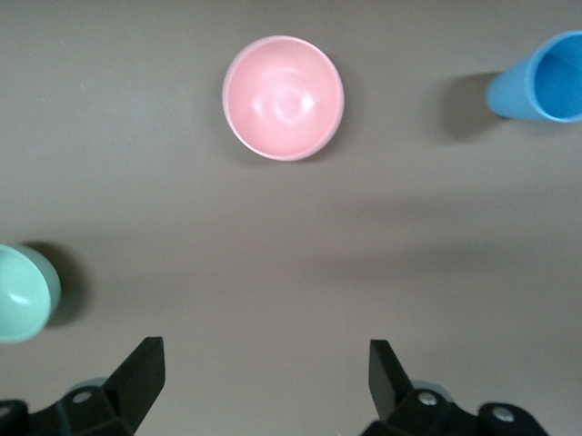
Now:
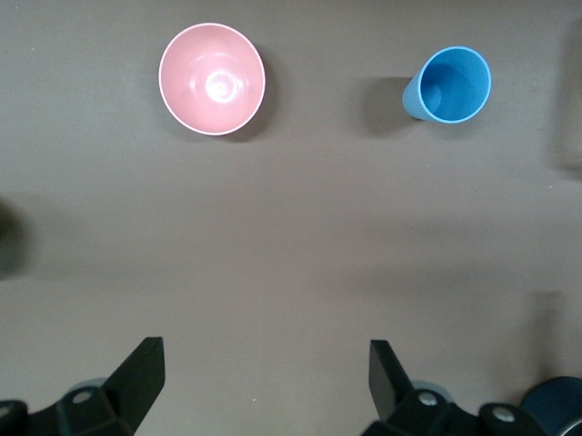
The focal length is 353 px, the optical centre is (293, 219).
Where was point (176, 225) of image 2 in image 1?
[247, 258]
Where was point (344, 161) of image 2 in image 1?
[425, 171]
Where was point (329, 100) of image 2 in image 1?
[405, 107]
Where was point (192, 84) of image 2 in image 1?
[257, 105]
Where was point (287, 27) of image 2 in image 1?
[354, 32]
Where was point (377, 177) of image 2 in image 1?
[463, 185]
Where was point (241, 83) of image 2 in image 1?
[309, 98]
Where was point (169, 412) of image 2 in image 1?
out of view
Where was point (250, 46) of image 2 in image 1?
[323, 58]
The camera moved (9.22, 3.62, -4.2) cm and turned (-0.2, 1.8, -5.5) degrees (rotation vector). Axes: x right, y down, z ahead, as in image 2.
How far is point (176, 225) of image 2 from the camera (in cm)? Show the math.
Match in image 1: (247, 258)
Lens distortion: small
With the camera's turn undone = (247, 258) rotated by (0.2, -1.8, 5.5) degrees = (232, 252)
Shift in x = 232 − 176 = 56 px
Pixels from centre = 232 − 293 = -61 px
Depth = (focal length × move right − pixels from centre × move ahead) ÷ shift = (353 × 9.22 − (-61) × (-4.2)) ÷ 56 = (3254.66 − 256.2) ÷ 56 = 2998.46 ÷ 56 = 53.5 cm
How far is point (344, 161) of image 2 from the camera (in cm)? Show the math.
Match in image 1: (425, 171)
Lens distortion: small
With the camera's turn undone = (425, 171) rotated by (0.2, -1.8, 5.5) degrees = (417, 183)
Shift in x = 417 − 344 = 73 px
Pixels from centre = 417 − 293 = 124 px
Depth = (focal length × move right − pixels from centre × move ahead) ÷ shift = (353 × 9.22 − 124 × (-4.2)) ÷ 73 = (3254.66 − (-520.8)) ÷ 73 = 3775.46 ÷ 73 = 51.7 cm
